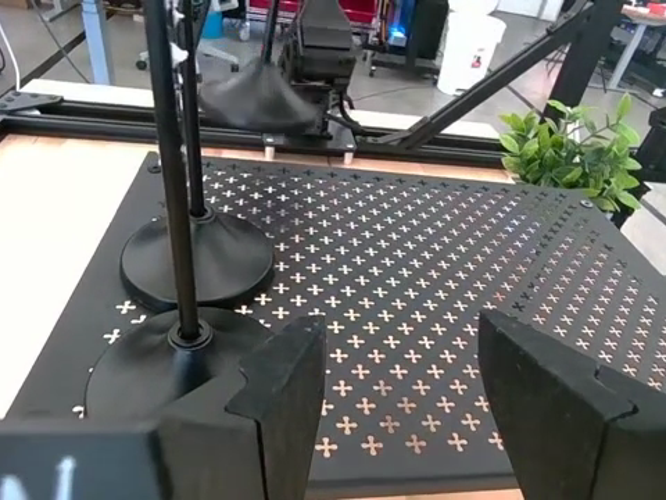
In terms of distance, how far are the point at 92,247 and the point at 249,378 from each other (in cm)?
39.1

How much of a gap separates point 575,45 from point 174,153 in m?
0.63

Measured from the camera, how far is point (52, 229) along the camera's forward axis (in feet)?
1.38

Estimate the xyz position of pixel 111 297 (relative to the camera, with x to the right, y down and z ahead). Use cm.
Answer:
(-9.2, 2.0, 19.4)

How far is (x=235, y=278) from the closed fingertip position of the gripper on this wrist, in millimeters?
109

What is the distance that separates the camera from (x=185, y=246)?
12.4cm

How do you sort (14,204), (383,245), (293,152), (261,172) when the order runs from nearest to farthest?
(383,245) → (261,172) → (14,204) → (293,152)

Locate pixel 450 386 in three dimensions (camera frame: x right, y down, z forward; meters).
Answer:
(0.048, 0.056, 0.180)

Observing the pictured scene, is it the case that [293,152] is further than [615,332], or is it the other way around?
[293,152]

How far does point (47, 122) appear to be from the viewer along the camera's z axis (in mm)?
559

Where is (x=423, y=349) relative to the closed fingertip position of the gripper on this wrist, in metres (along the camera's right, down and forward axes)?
(0.022, 0.023, 0.086)

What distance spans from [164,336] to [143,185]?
0.437ft

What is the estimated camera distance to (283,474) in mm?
69

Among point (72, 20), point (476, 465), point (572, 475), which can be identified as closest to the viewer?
point (572, 475)

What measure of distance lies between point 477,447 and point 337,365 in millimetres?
61

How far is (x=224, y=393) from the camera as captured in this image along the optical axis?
0.07m

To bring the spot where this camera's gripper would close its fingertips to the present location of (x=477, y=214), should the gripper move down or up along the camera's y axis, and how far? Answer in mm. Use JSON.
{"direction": "up", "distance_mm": 43}

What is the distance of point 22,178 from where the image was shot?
1.566 feet

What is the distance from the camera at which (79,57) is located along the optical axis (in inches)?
107.63

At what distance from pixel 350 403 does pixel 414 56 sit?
11.748 feet

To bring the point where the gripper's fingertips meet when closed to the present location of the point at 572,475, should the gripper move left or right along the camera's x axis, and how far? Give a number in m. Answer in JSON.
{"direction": "right", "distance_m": 0.018}

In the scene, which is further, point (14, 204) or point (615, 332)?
point (14, 204)

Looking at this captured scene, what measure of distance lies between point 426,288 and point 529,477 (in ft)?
0.49

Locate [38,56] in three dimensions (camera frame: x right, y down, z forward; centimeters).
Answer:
(-167.5, -110.3, 267.4)

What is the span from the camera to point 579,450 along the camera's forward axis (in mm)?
63

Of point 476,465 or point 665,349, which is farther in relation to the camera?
point 665,349

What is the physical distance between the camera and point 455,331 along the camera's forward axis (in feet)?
0.67
